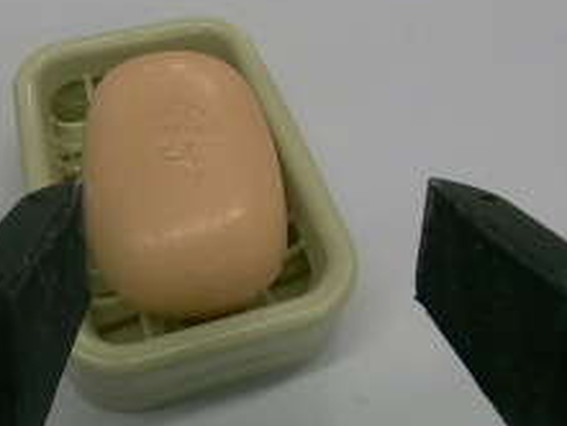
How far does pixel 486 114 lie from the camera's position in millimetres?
235

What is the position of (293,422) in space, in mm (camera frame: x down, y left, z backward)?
(59, -2, -162)

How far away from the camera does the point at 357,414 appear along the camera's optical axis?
166mm

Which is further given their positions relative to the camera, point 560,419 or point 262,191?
point 262,191

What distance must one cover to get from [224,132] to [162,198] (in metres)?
0.027

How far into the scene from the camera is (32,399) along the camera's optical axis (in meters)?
0.068

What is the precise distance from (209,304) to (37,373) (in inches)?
3.00

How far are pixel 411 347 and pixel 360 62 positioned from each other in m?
0.123

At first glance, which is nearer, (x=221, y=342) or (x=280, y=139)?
(x=221, y=342)

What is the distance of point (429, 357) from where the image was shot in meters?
0.179

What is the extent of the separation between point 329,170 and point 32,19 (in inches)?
5.93

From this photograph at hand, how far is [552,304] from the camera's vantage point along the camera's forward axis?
0.073 m

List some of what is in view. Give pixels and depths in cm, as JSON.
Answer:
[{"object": "white table sheet", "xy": [552, 34], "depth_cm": 26.7}]

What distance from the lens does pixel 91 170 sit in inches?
5.87

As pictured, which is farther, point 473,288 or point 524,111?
point 524,111

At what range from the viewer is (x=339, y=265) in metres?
0.155

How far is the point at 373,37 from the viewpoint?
0.253 m

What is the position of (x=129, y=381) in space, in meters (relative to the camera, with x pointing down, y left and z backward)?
(0.042, 0.039, -0.138)
